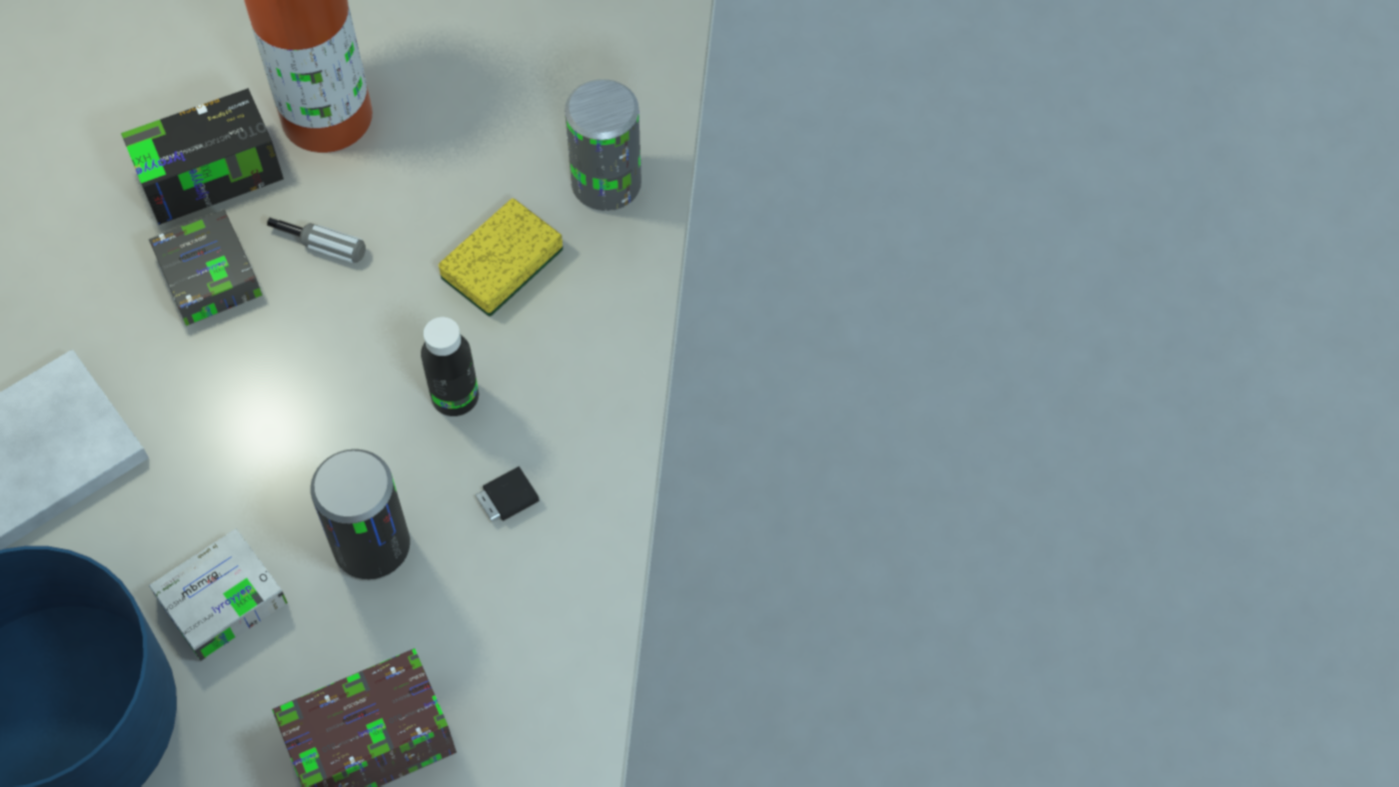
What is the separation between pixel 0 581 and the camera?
1.604 meters

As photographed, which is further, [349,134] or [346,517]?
[349,134]

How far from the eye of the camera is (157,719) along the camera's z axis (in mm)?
1573

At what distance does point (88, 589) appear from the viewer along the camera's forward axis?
1.630 meters

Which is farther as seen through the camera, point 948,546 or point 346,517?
point 948,546

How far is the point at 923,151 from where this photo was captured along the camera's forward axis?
2984 mm

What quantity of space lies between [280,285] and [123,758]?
18.90 inches

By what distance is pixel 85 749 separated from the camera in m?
1.608

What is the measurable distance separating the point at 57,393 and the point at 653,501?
0.530 metres

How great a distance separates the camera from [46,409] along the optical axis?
173.7 centimetres

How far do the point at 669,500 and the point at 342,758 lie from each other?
1195 millimetres

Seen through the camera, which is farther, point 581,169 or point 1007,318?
point 1007,318

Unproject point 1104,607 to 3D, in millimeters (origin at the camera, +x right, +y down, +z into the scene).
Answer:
(535, 283, 2634)

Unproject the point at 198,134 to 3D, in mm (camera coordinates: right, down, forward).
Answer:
(-459, -237, 1826)

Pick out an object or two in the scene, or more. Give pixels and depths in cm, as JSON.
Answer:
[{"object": "screwdriver", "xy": [324, 240], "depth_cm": 182.0}, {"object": "can", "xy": [361, 513], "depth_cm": 157.9}]

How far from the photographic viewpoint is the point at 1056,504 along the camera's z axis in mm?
2706

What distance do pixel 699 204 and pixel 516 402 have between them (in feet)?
3.987

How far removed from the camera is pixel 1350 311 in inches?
112.40
